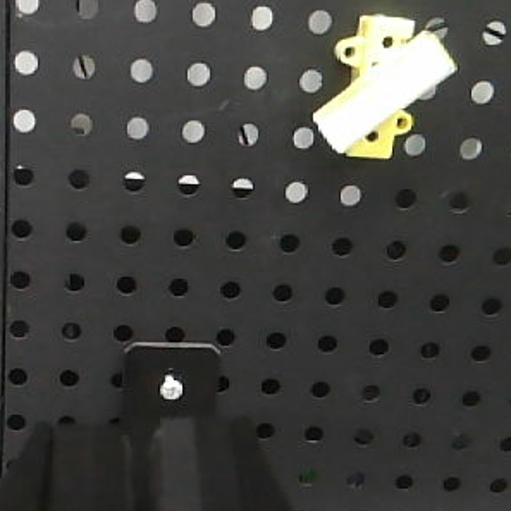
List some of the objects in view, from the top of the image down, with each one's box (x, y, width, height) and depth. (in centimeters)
1. yellow plastic bracket: [336, 15, 80, 145], 22.6 cm
2. white rectangular block: [313, 31, 143, 122], 21.8 cm

